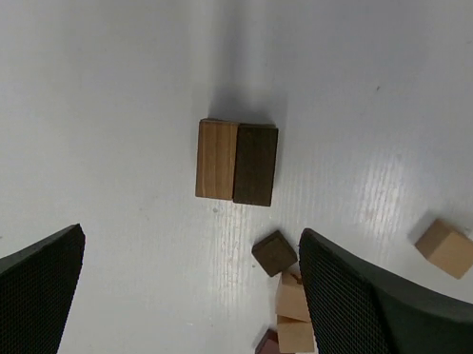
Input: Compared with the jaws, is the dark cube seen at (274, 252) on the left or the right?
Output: Right
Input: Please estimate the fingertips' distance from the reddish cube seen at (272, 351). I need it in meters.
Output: 0.250 m
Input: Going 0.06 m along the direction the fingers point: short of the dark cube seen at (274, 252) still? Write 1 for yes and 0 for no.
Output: 1
